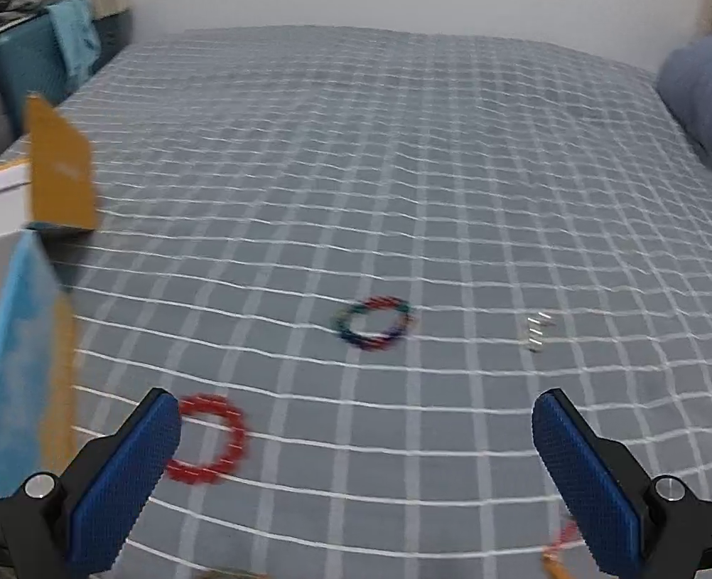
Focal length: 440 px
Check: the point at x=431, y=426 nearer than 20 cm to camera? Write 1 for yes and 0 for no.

0

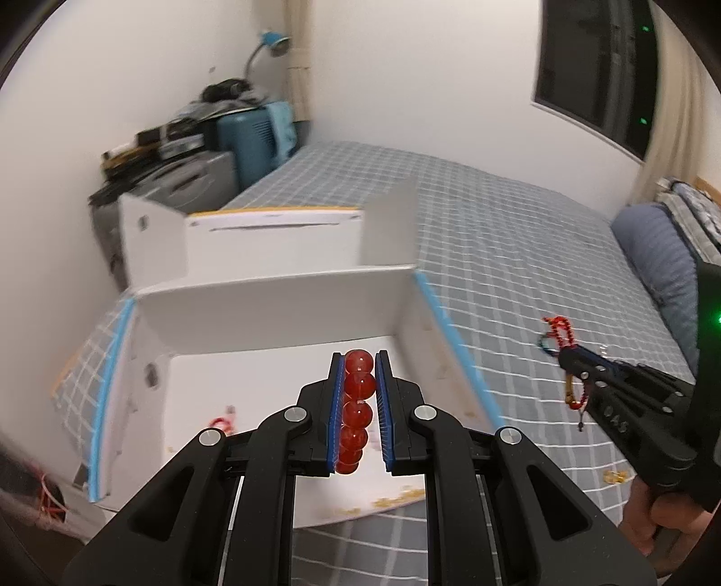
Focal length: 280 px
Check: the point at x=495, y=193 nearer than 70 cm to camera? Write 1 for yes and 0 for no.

0

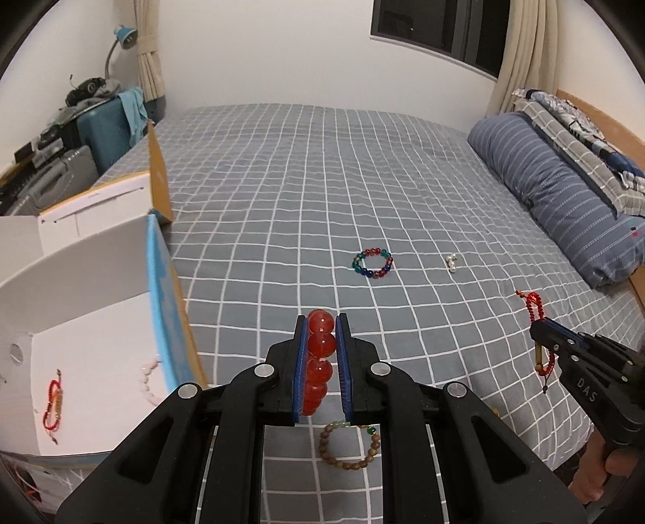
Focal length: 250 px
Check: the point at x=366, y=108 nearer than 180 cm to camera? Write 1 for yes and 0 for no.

1

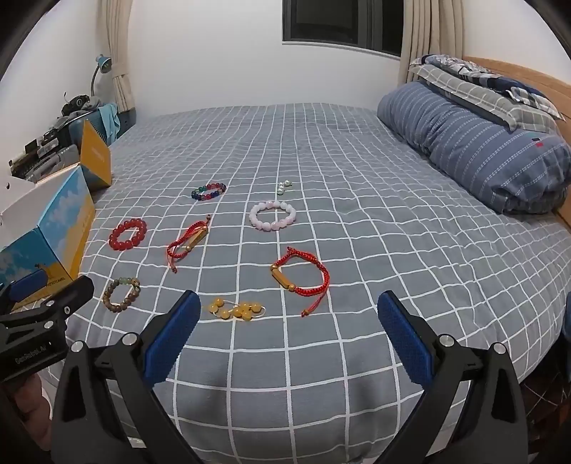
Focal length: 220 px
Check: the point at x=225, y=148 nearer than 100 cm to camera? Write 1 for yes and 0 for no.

1

